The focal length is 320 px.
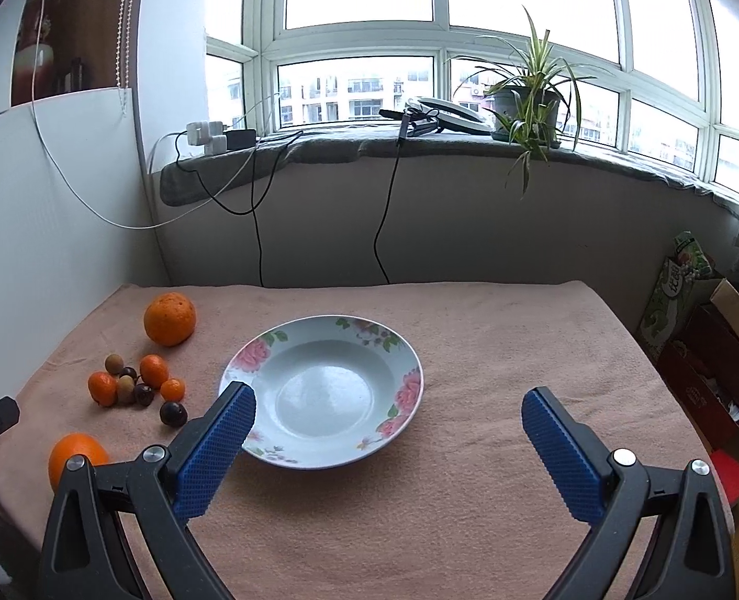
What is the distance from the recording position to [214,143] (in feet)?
1.675

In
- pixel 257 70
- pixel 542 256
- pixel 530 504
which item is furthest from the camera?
pixel 257 70

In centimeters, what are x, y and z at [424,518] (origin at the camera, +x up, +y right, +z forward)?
(-14.7, 3.5, 17.7)

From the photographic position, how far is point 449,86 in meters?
1.028

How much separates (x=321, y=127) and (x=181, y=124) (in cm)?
60.4

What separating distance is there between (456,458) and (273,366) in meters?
0.188

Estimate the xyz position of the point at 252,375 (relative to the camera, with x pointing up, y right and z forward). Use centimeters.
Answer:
(-7.1, -11.1, 28.3)

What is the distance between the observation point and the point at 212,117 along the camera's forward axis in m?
0.819

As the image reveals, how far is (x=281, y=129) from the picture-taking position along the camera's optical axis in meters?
1.145

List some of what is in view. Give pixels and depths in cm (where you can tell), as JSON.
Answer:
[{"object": "plate", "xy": [321, 392], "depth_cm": 28.6}, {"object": "potted plant", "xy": [530, 96]}, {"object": "pink towel", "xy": [488, 363], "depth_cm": 30.7}]

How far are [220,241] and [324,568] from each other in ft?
1.878

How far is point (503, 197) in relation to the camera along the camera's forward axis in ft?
1.648

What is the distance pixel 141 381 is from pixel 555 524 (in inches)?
16.55

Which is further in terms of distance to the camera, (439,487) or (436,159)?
(436,159)

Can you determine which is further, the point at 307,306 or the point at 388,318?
the point at 307,306

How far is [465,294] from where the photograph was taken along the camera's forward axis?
0.416 metres

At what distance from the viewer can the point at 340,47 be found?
36.76 inches

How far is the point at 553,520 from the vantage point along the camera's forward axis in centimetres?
15.7
